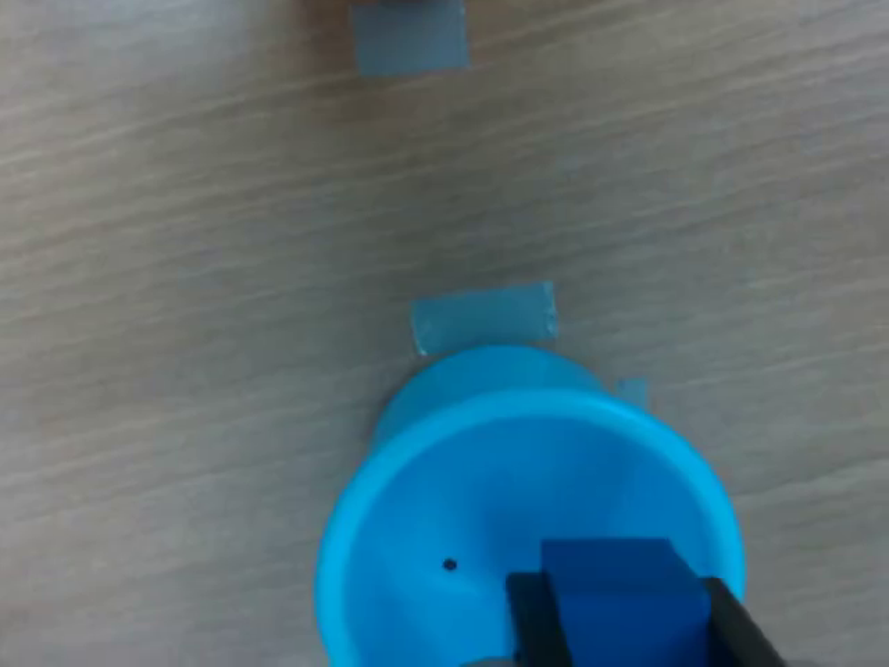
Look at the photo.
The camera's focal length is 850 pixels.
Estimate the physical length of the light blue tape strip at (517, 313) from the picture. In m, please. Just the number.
0.044
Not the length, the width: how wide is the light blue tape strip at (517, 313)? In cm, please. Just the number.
1.6
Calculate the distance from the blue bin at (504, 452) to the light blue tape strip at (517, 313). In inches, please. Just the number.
1.7
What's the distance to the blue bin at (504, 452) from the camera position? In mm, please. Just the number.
265
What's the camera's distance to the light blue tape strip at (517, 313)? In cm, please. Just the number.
25.9
